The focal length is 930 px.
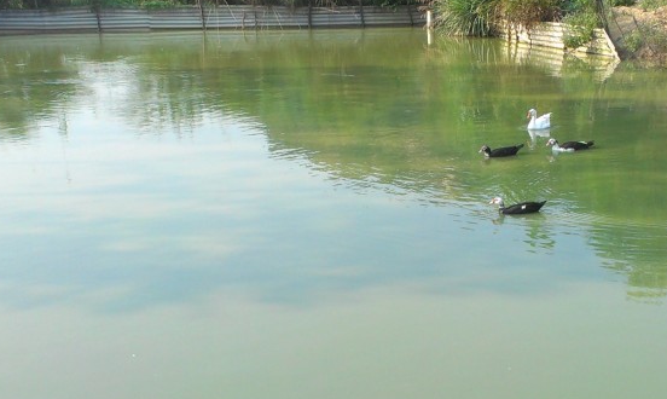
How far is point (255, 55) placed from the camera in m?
22.0

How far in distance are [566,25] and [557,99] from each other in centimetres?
680

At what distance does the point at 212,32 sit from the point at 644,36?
1590 cm

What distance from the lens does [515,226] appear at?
7.45 metres

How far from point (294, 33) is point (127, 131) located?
16623 millimetres

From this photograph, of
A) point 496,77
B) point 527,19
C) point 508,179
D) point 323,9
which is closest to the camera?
point 508,179

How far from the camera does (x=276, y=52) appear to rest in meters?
22.5

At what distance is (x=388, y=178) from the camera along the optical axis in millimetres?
9213

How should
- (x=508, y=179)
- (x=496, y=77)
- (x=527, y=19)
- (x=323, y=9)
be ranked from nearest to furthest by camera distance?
1. (x=508, y=179)
2. (x=496, y=77)
3. (x=527, y=19)
4. (x=323, y=9)

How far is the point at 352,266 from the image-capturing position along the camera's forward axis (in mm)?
6719

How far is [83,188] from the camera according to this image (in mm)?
9356

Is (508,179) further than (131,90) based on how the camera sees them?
No

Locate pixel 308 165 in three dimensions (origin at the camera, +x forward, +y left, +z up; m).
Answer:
(9.93, 0.26, 0.37)

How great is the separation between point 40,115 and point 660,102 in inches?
353

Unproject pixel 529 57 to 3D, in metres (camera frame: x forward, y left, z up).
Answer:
(19.32, -4.14, 2.99)

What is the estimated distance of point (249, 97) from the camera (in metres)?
14.9

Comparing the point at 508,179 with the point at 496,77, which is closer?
the point at 508,179

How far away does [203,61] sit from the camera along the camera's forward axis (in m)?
21.0

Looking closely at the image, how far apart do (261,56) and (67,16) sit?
11.3 m

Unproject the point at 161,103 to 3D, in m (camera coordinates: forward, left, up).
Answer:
(14.73, 2.65, 1.49)

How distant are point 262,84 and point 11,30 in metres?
16.7

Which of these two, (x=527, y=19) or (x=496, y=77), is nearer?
(x=496, y=77)

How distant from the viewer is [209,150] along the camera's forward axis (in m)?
10.9
